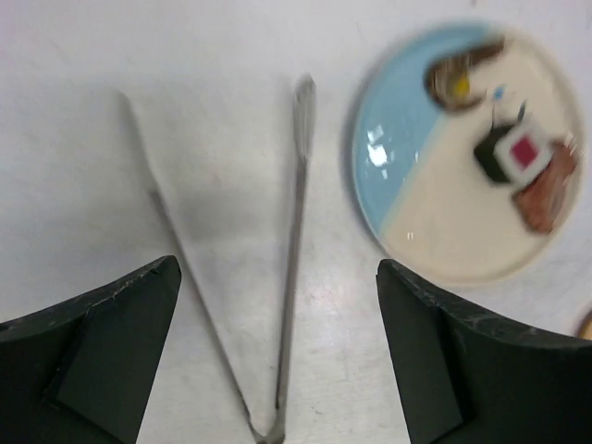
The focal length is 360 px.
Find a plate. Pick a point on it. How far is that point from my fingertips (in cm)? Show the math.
Where the fingertips would meet: at (275, 266), depth ≈ 14.9 cm
Plate: at (440, 219), depth ≈ 28.0 cm
Forward = object depth - fingertip depth = 28.0 - 14.9 = 13.1 cm
Right of the fingertips ≈ 12.3 cm
Down from the fingertips ≈ -2.1 cm
Distance = sqrt(forward^2 + right^2 + down^2) = sqrt(13.1^2 + 12.3^2 + (-2.1)^2) = 18.1 cm
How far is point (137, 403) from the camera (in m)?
0.112
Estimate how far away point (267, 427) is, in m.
0.281
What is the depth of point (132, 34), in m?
0.238
